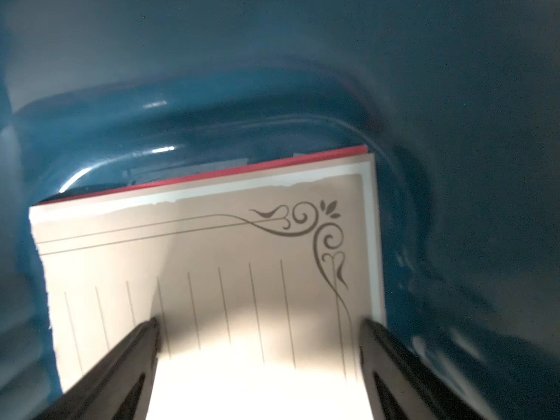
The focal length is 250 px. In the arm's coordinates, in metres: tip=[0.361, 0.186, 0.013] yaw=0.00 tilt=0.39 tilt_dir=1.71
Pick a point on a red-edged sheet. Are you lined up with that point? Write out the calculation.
Red-edged sheet: at (250, 206)
Where the gripper would land: (262, 335)
Offset right in the picture ≈ -0.005 m
Offset up in the picture ≈ 0.047 m
Picture right, in the arm's axes = (cos(yaw), sin(yaw)) = (cos(0.00), sin(0.00)) = (1.000, 0.000)
Picture up, in the arm's axes = (-sin(yaw), cos(yaw)) = (0.000, 1.000)
Move = offset right × picture right + offset up × picture up = -0.005 × (1.000, 0.000) + 0.047 × (0.000, 1.000) = (-0.005, 0.047) m
Goal = tip + move = (0.361, 0.186) + (-0.005, 0.047) = (0.356, 0.233) m
Distance to move = √((-0.005)² + 0.047²) = 0.047 m
Lined up (within 0.02 m)? 0.047 ≥ 0.02, so no
